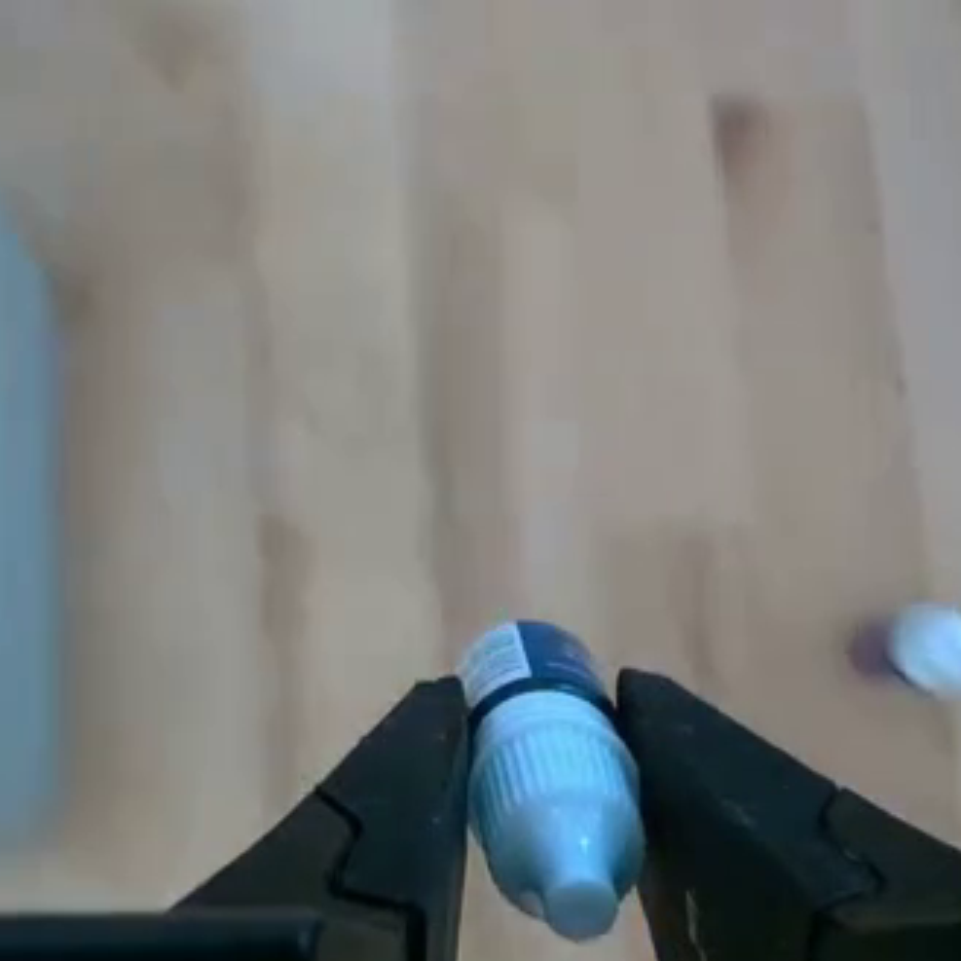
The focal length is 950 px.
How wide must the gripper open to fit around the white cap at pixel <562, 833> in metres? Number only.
0.014
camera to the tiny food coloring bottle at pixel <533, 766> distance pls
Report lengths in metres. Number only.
0.084
